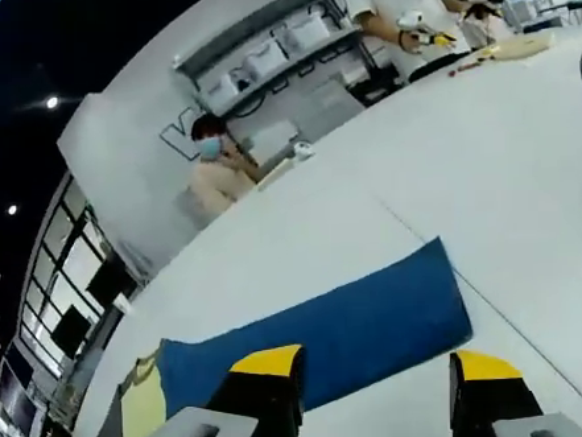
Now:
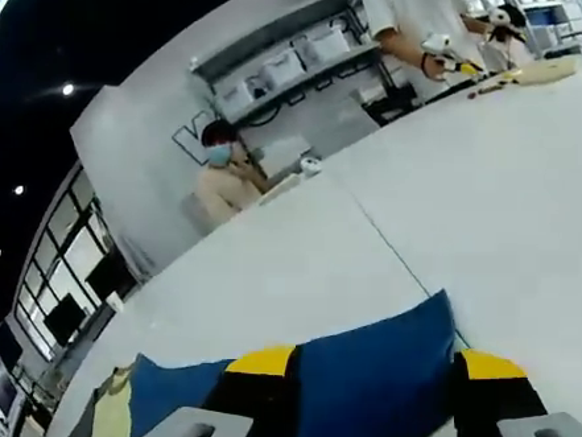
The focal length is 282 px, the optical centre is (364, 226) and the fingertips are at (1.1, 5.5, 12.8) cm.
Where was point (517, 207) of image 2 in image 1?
[493, 169]
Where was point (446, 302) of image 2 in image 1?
[442, 248]
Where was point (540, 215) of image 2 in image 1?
[512, 174]
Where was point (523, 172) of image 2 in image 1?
[498, 139]
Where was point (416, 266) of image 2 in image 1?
[412, 222]
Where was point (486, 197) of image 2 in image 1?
[466, 162]
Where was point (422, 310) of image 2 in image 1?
[422, 255]
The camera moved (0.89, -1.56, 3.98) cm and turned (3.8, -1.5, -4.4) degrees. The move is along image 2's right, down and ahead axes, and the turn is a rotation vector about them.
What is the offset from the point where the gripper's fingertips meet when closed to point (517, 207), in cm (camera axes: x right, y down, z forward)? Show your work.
In image 1: (493, 169)
Lens distortion: too large to triangulate
Depth ≈ 20.6 cm
Right of the camera ≈ 12.5 cm
Down from the camera ≈ -1.5 cm
Offset = (right, down, depth) - fingertips = (12.5, -1.5, 20.6) - (1.1, 5.5, 12.8) = (11.4, -7.0, 7.8) cm
If I closed now, would that point be between the fingertips? no
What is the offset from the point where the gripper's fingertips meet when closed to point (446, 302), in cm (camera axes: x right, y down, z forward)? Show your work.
In image 1: (442, 248)
Lens distortion: too large to triangulate
Depth ≈ 16.1 cm
Right of the camera ≈ 4.9 cm
Down from the camera ≈ 4.6 cm
Offset = (right, down, depth) - fingertips = (4.9, 4.6, 16.1) - (1.1, 5.5, 12.8) = (3.8, -0.9, 3.3) cm
If I closed now, would that point be between the fingertips? no
